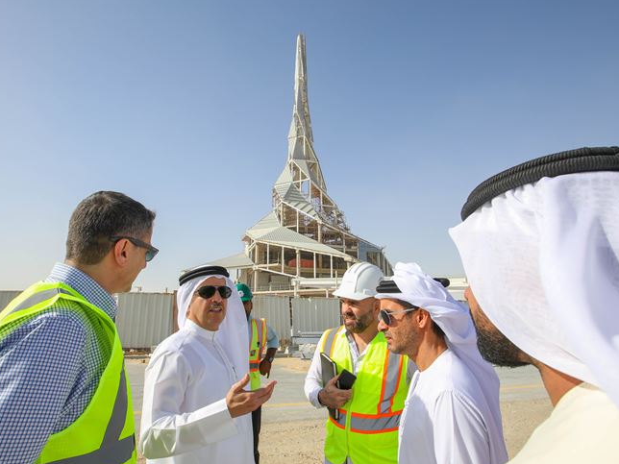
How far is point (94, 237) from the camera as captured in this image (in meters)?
1.86

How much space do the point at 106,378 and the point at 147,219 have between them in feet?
3.01

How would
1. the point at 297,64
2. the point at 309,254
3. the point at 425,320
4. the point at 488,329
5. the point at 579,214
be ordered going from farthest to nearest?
the point at 297,64
the point at 309,254
the point at 425,320
the point at 488,329
the point at 579,214

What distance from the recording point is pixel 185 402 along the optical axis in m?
2.53

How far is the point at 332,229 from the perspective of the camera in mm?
42223

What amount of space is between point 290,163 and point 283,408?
140ft

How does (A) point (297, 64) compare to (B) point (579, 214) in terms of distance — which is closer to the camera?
(B) point (579, 214)

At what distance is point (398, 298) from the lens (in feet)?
8.77

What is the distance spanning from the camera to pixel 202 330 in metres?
2.93

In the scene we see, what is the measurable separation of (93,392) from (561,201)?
1.77m

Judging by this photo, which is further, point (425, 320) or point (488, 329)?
point (425, 320)

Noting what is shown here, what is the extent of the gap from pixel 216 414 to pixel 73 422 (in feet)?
2.68

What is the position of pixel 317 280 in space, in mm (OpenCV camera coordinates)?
(630, 3995, 30558)

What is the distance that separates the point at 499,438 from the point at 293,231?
131ft

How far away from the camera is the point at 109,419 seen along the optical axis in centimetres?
154

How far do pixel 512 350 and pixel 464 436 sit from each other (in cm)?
77

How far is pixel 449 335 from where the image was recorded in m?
2.35

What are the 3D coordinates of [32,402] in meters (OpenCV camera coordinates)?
(-0.94, 0.58, 1.24)

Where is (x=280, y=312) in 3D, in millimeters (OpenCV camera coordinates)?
(-1461, 3985, 18476)

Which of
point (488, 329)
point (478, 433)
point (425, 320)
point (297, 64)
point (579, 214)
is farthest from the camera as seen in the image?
point (297, 64)

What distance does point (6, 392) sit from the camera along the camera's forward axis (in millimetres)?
1223

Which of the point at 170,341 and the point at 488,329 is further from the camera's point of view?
the point at 170,341

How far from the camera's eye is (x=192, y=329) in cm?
290
